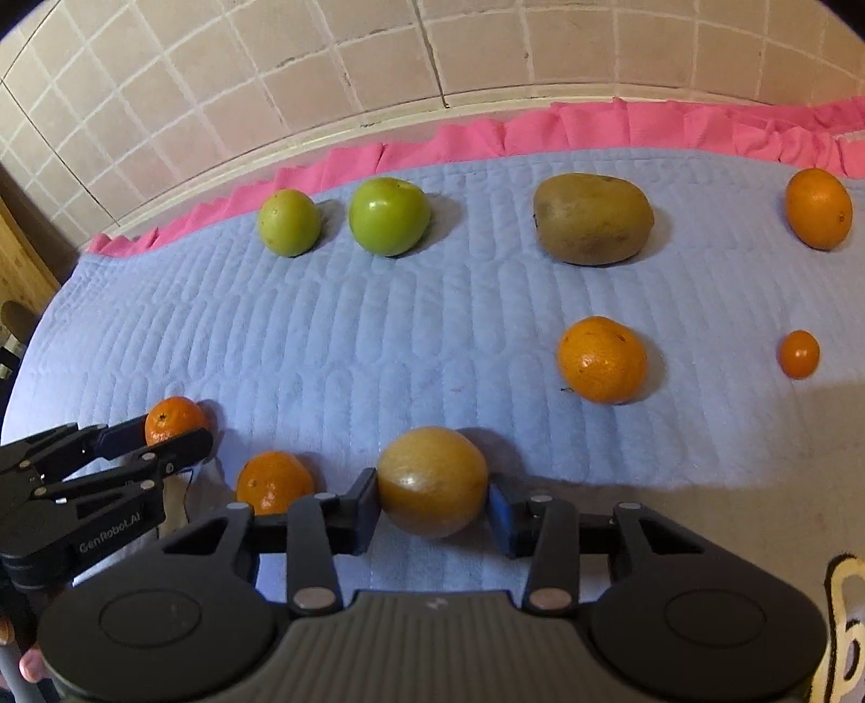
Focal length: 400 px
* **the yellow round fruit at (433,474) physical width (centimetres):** 3.4
